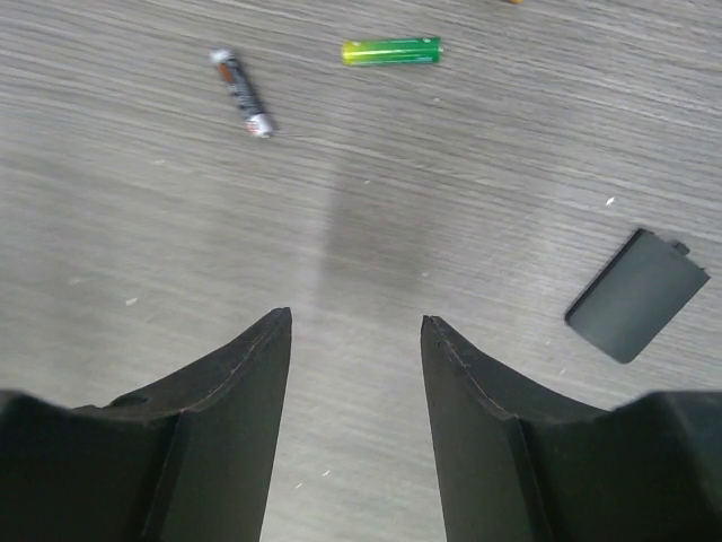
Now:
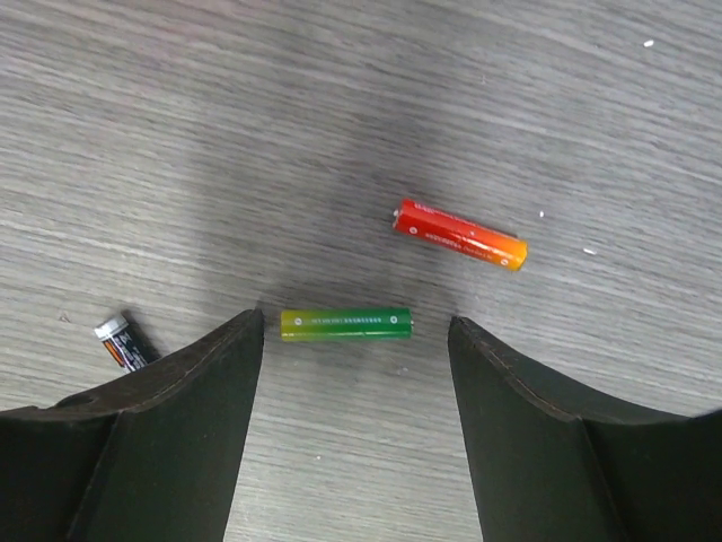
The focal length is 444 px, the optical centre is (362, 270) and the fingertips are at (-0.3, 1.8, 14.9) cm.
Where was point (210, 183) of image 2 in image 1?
out of view
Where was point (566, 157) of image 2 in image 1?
out of view
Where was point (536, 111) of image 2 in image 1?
out of view
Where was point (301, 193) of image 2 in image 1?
out of view
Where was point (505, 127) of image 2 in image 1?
out of view
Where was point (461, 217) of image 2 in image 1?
out of view
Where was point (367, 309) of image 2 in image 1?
[408, 38]
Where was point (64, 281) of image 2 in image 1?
[191, 30]
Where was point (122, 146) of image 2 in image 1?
out of view
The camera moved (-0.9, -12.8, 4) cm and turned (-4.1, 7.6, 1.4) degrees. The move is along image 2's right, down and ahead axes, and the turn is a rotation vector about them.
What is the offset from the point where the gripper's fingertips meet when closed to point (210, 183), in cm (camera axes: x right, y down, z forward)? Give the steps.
Match in image 1: out of view, so can't triangulate
Depth ~ 13.8 cm
Right of the camera = (x - centre x) * depth / focal length = (210 - 362) * 13.8 / 444 = -4.7 cm
Down from the camera = (y - centre y) * depth / focal length = (183 - 270) * 13.8 / 444 = -2.7 cm
Offset = (right, down, depth) - fingertips = (-4.7, -2.7, 13.8) - (-0.3, 1.8, 14.9) = (-4.4, -4.5, -1.1) cm
If I closed now, would that point be between the fingertips? no
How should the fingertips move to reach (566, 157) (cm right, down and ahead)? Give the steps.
Match in image 1: out of view, so can't triangulate
Depth ~ 13.9 cm
Right of the camera = (x - centre x) * depth / focal length = (566 - 362) * 13.9 / 444 = 6.4 cm
Down from the camera = (y - centre y) * depth / focal length = (157 - 270) * 13.9 / 444 = -3.5 cm
Offset = (right, down, depth) - fingertips = (6.4, -3.5, 13.9) - (-0.3, 1.8, 14.9) = (6.7, -5.3, -1.0) cm
If I closed now, would that point be between the fingertips? no
